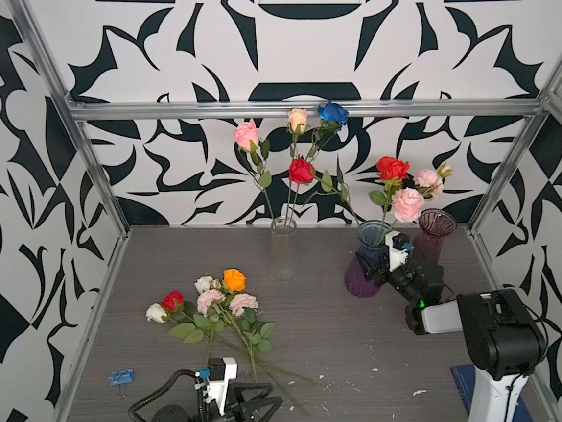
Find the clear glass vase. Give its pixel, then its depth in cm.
(283, 248), 103.9 cm
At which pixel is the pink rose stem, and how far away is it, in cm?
(245, 136), 79.4 cm
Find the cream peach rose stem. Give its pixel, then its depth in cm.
(297, 118), 87.2 cm
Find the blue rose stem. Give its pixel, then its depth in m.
(332, 115), 0.866 m
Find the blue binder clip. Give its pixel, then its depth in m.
(119, 378), 0.875 m
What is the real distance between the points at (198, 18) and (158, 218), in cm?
64.4
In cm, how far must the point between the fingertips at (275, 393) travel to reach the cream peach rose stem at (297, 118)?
61.3
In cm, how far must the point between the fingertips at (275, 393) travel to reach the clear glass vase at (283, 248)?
44.5
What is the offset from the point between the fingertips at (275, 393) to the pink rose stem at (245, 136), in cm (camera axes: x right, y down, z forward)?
-6.5, -51.7, 9.5
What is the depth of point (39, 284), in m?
0.873
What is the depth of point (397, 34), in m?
0.842
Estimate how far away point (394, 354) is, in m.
0.953
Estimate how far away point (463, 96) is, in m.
0.963
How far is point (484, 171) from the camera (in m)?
1.133
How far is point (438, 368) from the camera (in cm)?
92.4
